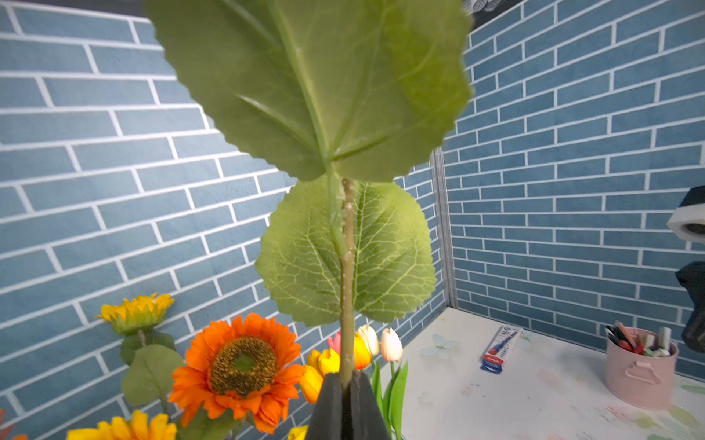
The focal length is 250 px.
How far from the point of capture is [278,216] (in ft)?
0.30

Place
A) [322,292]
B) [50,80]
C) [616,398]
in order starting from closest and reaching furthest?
[322,292]
[50,80]
[616,398]

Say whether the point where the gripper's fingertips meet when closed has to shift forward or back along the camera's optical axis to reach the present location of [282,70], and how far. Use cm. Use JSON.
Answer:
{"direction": "back", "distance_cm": 3.6}

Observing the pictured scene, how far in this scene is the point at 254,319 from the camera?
10.25 inches

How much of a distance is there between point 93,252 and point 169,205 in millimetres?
118

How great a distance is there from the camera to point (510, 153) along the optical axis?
0.71 metres

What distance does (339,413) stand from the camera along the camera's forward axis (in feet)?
0.24

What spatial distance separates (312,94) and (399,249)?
0.06 meters

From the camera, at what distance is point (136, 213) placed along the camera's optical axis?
0.40m

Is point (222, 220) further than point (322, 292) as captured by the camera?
Yes

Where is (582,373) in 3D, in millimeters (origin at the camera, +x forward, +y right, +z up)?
(592, 573, -311)

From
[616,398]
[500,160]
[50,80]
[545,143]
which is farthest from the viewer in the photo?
[500,160]

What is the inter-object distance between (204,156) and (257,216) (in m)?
0.14

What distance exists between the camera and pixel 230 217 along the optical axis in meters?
0.49

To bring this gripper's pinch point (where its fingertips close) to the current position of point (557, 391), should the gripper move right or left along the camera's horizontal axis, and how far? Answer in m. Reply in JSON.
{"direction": "right", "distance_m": 0.491}

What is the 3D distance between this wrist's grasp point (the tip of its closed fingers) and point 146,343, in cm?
42.3

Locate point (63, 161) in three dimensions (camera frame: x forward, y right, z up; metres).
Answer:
(0.350, -0.399, 0.099)

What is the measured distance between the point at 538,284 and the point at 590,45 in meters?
0.57

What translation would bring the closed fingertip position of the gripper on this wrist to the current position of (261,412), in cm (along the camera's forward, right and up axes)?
(11.7, -7.2, -9.2)

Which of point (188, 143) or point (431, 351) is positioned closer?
point (188, 143)

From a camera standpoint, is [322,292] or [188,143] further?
[188,143]

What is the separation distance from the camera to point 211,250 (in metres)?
0.47

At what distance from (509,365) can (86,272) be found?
3.002 feet

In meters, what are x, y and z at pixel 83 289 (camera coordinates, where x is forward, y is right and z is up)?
(0.372, -0.395, -0.075)

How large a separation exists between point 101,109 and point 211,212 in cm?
20.3

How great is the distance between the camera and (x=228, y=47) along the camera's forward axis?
56mm

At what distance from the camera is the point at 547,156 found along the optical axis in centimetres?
65.0
